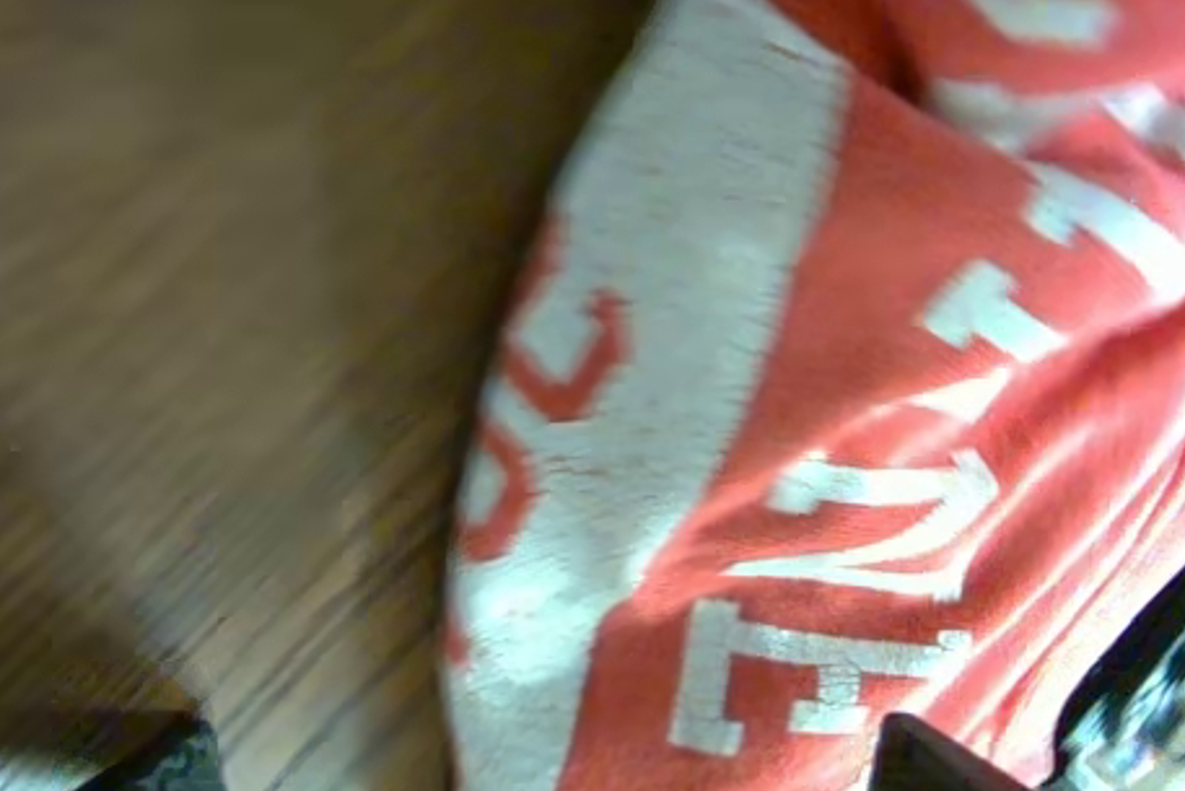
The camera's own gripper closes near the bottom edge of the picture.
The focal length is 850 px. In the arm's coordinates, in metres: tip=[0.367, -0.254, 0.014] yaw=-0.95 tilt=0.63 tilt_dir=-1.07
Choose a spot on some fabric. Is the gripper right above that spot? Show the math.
Fabric: pixel (932, 281)
Where the gripper would land: (506, 716)
Offset right in the image: about 0.036 m
Offset up in the image: about 0.053 m
Image right, in the arm's axes = (cos(yaw), sin(yaw)) = (cos(-0.95), sin(-0.95)) = (0.582, -0.813)
Image up, in the arm's axes = (-sin(yaw), cos(yaw)) = (0.813, 0.582)
Move = offset right * image right + offset up * image up = 0.036 * (0.582, -0.813) + 0.053 * (0.813, 0.582) = (0.064, 0.002) m
Target = tip + move = (0.367, -0.254) + (0.064, 0.002) = (0.431, -0.252) m
Distance to move = sqrt(0.064^2 + 0.002^2) = 0.064 m
Lined up (within 0.02 m)? 0.064 >= 0.02, so no
